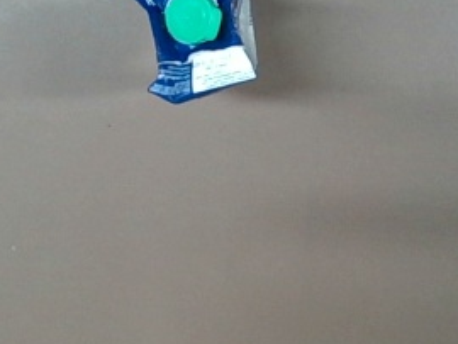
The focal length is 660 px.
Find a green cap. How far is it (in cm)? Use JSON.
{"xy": [192, 14], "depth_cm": 38.4}
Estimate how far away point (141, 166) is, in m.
0.613
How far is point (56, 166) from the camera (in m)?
0.615
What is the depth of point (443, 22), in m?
0.575
